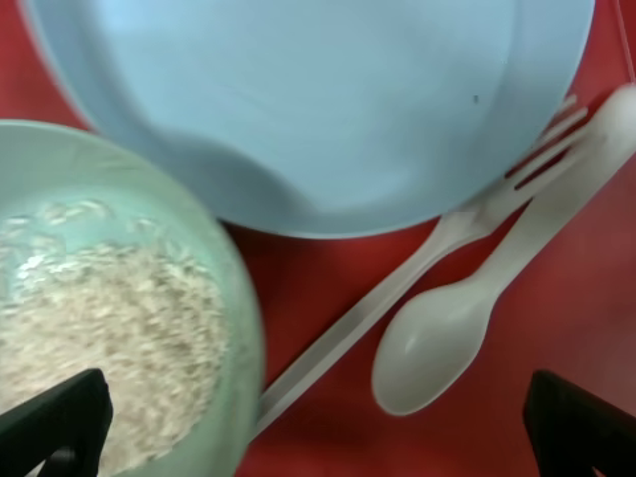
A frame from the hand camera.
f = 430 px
Query: Point column 21, row 439 — depth (cm)? Tell me briefly.
Result: Roughly 6.8 cm.
Query: the depth at point column 424, row 346 (cm)? Tell me briefly.
Result: 15.6 cm.
Query: How far into the scene is point column 329, row 264, counting from the camera (cm)? Tell me briefly.
Result: About 16.0 cm from the camera.
Query: Estimate depth: point column 553, row 48. Measure in cm. Tell me briefly.
Result: That's 14.9 cm.
